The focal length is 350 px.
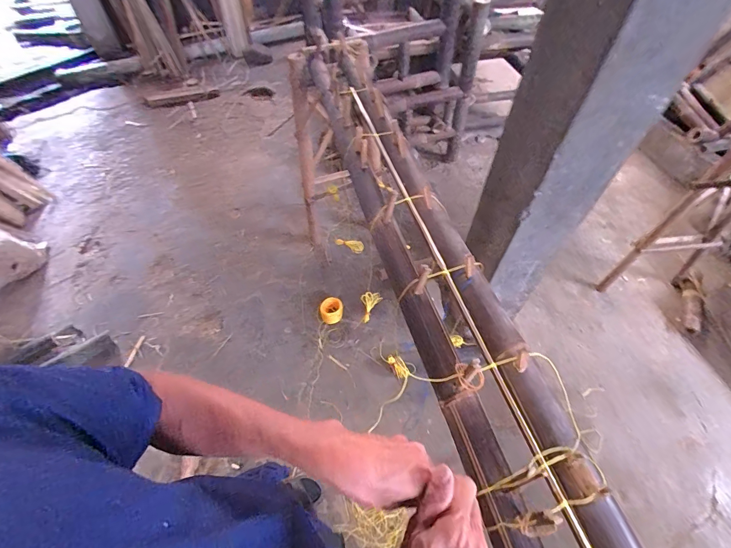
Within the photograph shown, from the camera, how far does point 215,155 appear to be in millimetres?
2562

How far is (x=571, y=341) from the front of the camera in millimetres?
1492

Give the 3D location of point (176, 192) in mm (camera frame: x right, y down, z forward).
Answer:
(-1151, -493, 2157)

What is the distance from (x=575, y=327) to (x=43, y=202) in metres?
2.992

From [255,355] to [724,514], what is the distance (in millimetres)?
1770

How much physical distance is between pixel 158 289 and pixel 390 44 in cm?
165.3

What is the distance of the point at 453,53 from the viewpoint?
175.7cm

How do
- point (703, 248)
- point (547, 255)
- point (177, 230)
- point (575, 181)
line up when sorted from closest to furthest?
point (575, 181) < point (547, 255) < point (703, 248) < point (177, 230)

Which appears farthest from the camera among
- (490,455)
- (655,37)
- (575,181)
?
(575,181)

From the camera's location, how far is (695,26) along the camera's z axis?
586mm

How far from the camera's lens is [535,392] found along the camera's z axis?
1.729 ft

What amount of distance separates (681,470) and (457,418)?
134.1 cm

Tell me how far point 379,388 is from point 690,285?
4.989ft

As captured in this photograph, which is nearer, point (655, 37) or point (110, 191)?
point (655, 37)

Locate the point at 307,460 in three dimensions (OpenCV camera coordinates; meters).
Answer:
(-0.052, 0.166, 0.317)

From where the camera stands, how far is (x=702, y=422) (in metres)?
1.308

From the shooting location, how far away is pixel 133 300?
175.1cm

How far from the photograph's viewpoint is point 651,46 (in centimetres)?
60.1

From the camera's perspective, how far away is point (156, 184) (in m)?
2.193

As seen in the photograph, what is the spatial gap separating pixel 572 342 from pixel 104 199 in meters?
2.635

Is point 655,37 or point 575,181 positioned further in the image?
point 575,181

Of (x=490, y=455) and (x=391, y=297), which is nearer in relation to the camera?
(x=490, y=455)

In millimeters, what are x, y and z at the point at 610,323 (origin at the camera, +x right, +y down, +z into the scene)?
(1078, 218, 1564)
